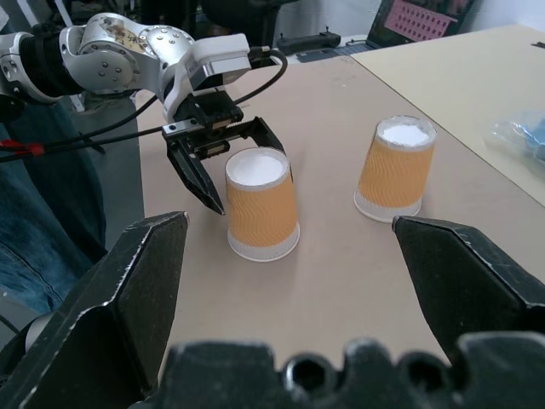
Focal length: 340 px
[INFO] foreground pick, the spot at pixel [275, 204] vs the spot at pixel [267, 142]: the spot at pixel [275, 204]
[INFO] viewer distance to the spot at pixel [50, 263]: 67.6 cm
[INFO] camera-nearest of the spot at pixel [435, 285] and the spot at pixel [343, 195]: the spot at pixel [435, 285]
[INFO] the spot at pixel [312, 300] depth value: 28.1 cm
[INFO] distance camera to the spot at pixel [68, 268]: 71.8 cm
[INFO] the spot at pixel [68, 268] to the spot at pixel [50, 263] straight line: 4.7 cm
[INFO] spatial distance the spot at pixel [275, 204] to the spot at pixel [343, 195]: 12.1 cm
